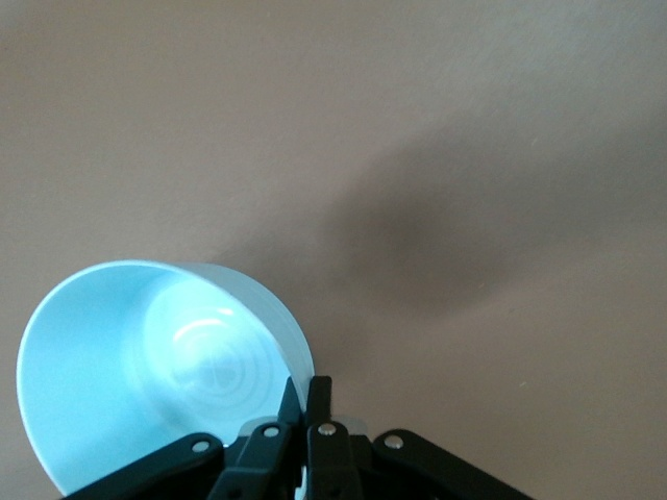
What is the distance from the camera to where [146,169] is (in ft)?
0.99

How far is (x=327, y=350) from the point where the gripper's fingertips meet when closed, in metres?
0.15

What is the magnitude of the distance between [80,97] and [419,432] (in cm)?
35.8

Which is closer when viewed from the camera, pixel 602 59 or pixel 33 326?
pixel 33 326

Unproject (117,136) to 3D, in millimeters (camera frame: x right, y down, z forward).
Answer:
(-164, -86, 301)

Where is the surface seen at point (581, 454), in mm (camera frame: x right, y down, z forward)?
(174, 144, 284)

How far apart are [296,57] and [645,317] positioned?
0.28m

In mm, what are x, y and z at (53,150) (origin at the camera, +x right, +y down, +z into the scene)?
(-224, -80, 317)

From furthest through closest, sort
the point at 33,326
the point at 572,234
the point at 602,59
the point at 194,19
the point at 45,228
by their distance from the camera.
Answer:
the point at 45,228, the point at 194,19, the point at 572,234, the point at 602,59, the point at 33,326

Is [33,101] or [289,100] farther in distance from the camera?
[33,101]

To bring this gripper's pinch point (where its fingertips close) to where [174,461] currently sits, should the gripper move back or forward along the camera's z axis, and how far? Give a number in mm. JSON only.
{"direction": "back", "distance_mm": 61}

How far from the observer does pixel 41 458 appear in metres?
0.17

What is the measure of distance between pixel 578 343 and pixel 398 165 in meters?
0.17

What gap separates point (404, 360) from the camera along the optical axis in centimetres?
29.8

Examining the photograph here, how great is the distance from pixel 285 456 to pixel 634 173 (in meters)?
0.25

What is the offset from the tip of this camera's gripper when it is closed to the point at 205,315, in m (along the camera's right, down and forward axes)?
(-0.054, -0.028, 0.037)

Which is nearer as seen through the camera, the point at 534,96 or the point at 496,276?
the point at 534,96

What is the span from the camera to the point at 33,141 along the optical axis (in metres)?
0.32

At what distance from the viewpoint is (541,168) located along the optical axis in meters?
0.24

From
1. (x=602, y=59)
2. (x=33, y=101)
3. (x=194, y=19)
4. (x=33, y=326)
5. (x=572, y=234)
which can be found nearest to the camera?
(x=33, y=326)

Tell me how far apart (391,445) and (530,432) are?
0.23 m

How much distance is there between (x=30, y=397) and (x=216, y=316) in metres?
0.08

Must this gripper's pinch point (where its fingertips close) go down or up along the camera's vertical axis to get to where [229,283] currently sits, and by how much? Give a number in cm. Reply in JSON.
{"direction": "up", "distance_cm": 4.7}

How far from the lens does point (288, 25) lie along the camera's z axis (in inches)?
10.17

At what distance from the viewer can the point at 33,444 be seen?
0.17 meters

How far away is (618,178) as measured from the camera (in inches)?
9.29

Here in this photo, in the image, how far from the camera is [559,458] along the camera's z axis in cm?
28.9
